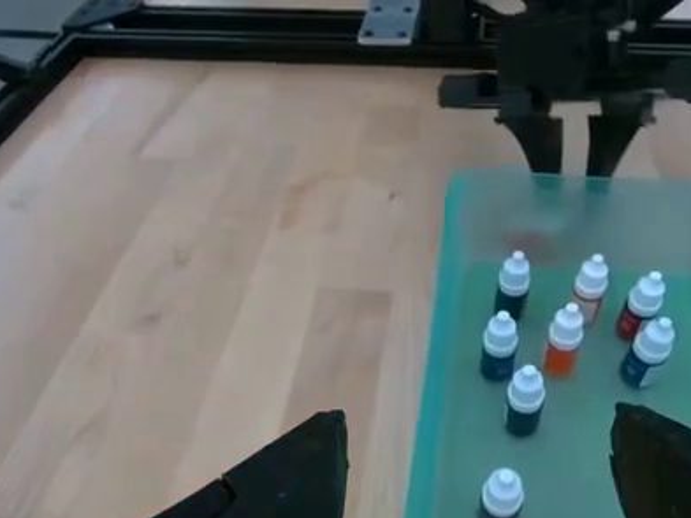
Q: Am I, at my fingertips, closer than 0.5 m to the small food coloring bottle near [646, 297]? Return a boolean.
A: True
